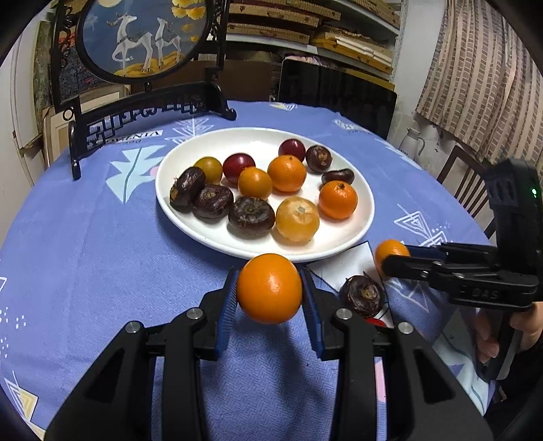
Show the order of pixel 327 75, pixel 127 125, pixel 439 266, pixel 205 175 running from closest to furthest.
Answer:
pixel 439 266, pixel 205 175, pixel 127 125, pixel 327 75

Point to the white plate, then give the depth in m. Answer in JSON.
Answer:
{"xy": [190, 216], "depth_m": 0.193}

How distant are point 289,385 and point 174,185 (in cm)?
19.0

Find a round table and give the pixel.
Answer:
(85, 237)

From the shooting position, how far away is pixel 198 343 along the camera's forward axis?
0.210 feet

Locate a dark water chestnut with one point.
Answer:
(362, 296)

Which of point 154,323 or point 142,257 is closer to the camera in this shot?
point 154,323

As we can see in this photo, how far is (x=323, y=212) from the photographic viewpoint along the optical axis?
0.227 m

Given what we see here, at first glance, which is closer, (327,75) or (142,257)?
(142,257)

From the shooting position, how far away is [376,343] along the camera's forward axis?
0.214ft

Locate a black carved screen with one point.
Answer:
[143, 40]

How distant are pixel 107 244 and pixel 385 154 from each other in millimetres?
556

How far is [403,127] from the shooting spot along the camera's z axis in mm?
1299

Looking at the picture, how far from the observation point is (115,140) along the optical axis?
12.89 inches

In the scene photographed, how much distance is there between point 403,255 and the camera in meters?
0.147

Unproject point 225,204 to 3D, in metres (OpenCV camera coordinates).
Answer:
(-0.041, -0.017, 0.194)

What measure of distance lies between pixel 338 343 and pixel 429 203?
392 mm

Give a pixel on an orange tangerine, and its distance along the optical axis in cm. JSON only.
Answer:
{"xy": [269, 288], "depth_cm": 9.7}

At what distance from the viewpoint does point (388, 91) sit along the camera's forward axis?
3.831ft

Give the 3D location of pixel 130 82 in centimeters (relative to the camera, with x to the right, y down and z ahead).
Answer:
(-27.4, -27.8, 27.4)

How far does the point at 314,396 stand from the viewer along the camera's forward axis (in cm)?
10.4

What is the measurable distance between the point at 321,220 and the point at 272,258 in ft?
0.429
